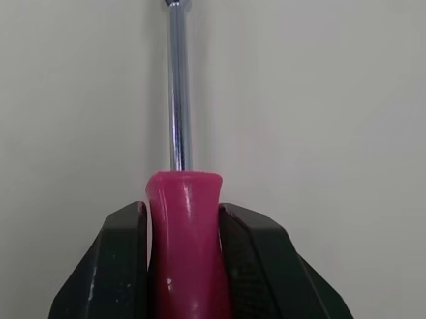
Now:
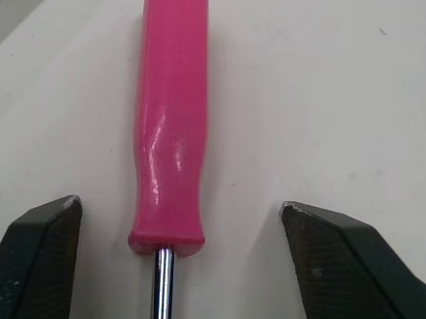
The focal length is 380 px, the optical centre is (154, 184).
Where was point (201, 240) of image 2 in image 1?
moved
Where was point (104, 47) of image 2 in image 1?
out of view
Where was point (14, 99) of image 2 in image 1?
out of view
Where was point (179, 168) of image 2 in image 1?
moved
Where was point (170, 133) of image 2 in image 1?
moved
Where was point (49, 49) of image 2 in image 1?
out of view
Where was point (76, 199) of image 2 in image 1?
moved
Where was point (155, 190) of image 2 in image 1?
moved
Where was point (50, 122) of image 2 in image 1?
out of view
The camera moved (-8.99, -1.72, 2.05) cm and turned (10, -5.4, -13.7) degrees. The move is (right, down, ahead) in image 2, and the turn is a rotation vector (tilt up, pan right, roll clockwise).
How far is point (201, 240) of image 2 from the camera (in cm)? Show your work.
Match in image 1: it moved, so can't triangulate
Estimated depth ≈ 9.1 cm
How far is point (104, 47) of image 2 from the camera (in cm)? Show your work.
Match in image 1: out of view, so can't triangulate
Estimated depth ≈ 12.2 cm
